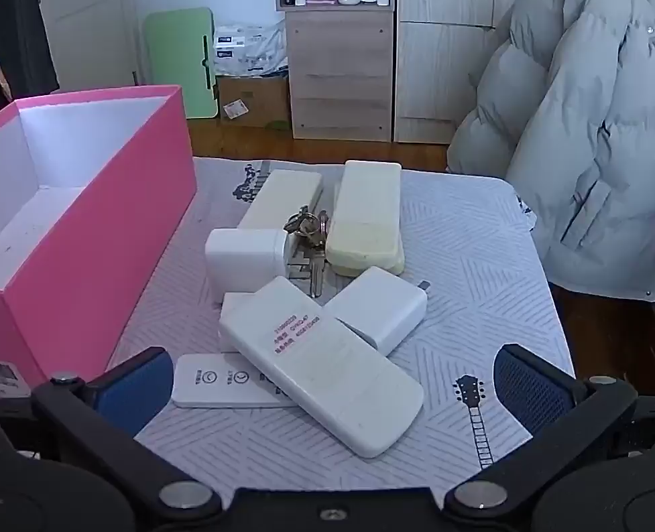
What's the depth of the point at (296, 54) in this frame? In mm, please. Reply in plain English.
From the viewpoint of this photo, the point at (296, 54) is 1978 mm away.
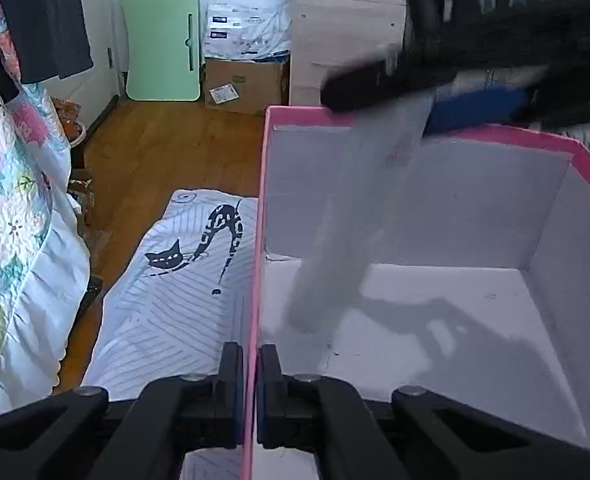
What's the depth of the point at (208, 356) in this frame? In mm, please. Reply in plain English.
From the viewpoint of this photo, the point at (208, 356) is 249 mm away.
